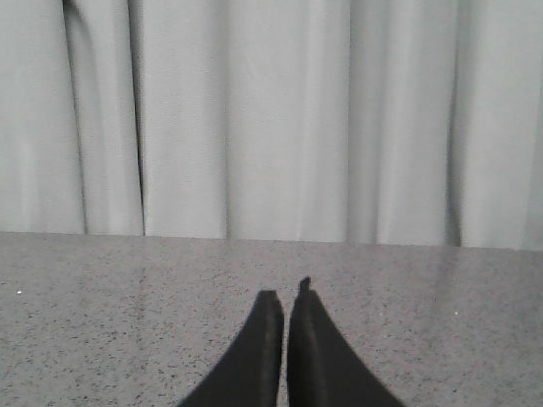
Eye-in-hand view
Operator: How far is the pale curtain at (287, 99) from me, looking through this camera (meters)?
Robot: 0.609
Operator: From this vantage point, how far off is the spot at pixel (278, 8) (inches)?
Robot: 23.0
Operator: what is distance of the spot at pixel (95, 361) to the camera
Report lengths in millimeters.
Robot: 361
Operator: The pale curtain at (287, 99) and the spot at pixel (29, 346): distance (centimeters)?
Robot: 38.8
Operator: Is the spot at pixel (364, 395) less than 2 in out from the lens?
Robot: No.
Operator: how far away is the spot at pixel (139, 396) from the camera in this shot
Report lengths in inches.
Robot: 12.7
